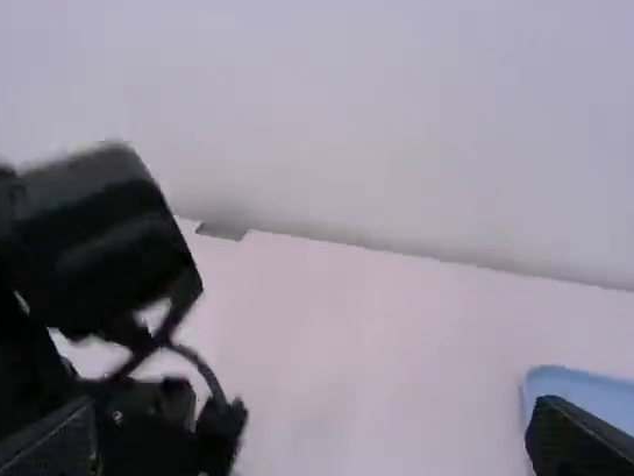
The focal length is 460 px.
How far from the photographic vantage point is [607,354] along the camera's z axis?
1.510 feet

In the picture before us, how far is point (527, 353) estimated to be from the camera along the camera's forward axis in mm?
456

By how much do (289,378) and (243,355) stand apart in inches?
2.03

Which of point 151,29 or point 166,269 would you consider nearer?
point 166,269

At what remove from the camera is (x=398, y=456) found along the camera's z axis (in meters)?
0.358

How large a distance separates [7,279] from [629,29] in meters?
0.525

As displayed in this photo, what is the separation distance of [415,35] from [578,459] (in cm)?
46.6

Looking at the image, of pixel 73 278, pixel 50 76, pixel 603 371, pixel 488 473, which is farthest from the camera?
pixel 50 76

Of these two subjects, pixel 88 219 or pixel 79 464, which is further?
pixel 88 219

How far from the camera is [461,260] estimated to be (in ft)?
1.949

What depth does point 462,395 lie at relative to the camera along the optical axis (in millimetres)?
410

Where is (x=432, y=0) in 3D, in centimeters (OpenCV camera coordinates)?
(11.2, -23.1, 45.3)

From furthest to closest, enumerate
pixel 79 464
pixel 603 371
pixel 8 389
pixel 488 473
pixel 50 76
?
pixel 50 76 → pixel 603 371 → pixel 488 473 → pixel 8 389 → pixel 79 464

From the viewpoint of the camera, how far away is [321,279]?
21.08 inches

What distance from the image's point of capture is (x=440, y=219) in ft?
1.873

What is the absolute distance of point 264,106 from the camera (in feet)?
1.793

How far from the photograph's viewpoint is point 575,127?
482 millimetres

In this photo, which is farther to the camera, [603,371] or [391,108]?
[391,108]

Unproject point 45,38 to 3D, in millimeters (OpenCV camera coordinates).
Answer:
(-334, -245, 563)

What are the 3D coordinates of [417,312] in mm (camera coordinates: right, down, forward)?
(109, 82, 498)

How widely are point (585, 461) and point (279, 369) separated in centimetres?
36.9

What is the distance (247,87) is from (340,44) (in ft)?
0.394

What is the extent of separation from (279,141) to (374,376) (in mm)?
302
